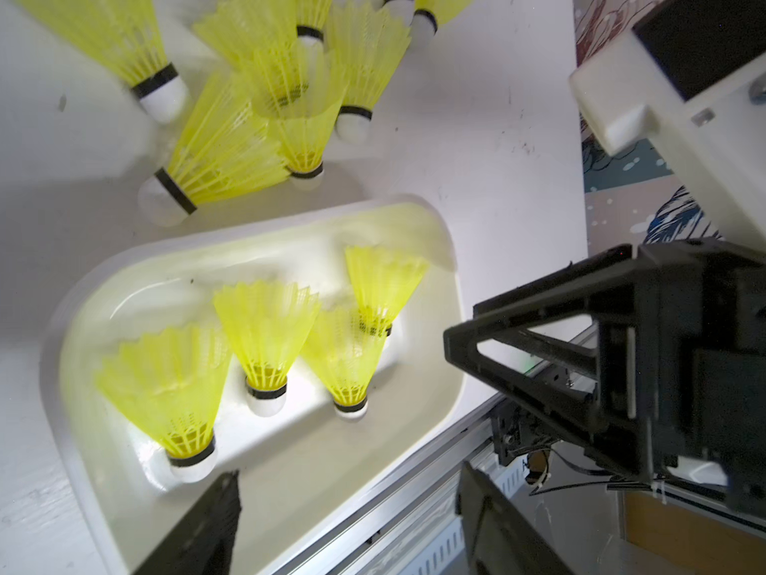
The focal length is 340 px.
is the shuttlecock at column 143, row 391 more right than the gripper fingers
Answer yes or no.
no
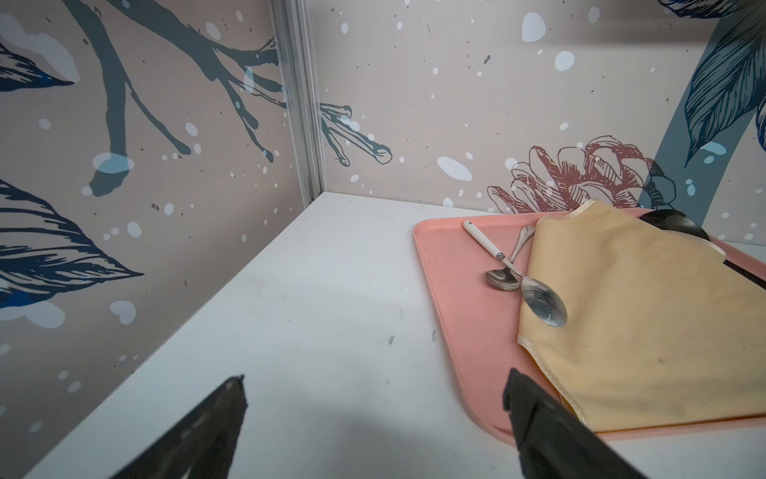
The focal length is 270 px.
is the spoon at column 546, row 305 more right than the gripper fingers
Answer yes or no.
yes
